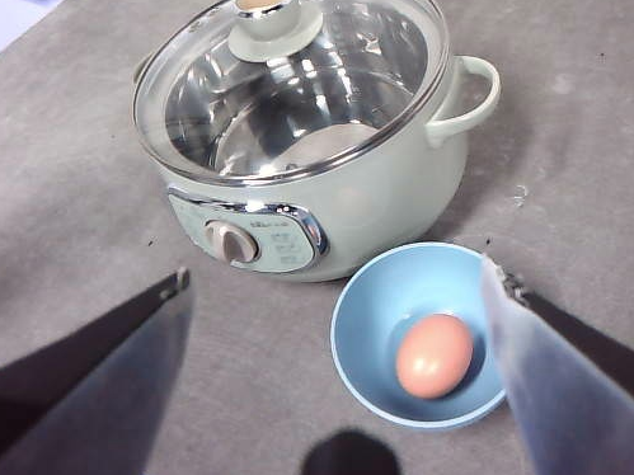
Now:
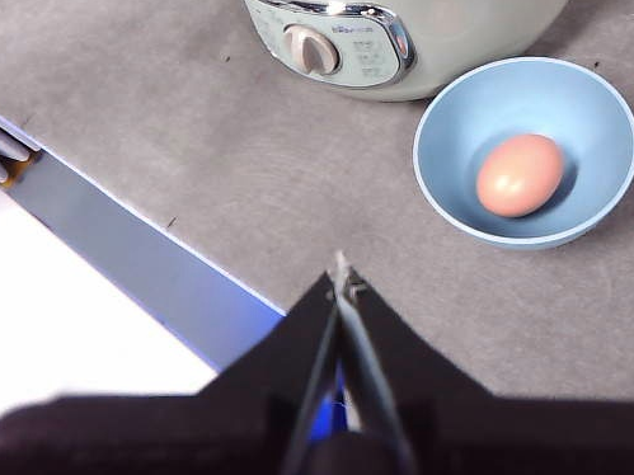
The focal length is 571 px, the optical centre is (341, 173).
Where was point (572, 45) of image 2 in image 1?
[465, 224]
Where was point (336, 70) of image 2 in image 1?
[255, 258]
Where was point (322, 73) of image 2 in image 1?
[242, 261]
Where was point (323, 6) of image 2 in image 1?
[242, 205]
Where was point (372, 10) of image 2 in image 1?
[287, 208]
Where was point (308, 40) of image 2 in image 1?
[228, 233]
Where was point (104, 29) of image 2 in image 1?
[24, 216]
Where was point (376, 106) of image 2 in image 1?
[295, 286]
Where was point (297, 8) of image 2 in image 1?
[218, 206]
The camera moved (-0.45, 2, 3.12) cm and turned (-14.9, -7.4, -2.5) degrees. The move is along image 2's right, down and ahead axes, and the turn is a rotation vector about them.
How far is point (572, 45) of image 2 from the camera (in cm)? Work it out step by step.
Match in image 1: (465, 224)
Lens distortion: small
With the camera's turn undone = (465, 224) rotated by (14.9, 7.4, 2.5) degrees = (548, 81)
Parallax in y = 81 - 45 = 36 px
Pixels from centre = 81 - 173 = -92 px
Depth = (focal length * move down - pixels from centre * move ahead) / parallax = (571 * 2 - (-92) * 3.12) / 36 = (1142 - (-287.04)) / 36 = 1429.04 / 36 = 39.7 cm
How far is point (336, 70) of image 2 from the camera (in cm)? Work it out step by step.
Match in image 1: (255, 258)
Lens distortion: small
With the camera's turn undone = (255, 258) rotated by (14.9, 7.4, 2.5) degrees = (330, 106)
Parallax in y = 106 - 70 = 36 px
Pixels from centre = 106 - 173 = -67 px
Depth = (focal length * move down - pixels from centre * move ahead) / parallax = (571 * 2 - (-67) * 3.12) / 36 = (1142 - (-209.04)) / 36 = 1351.04 / 36 = 37.5 cm
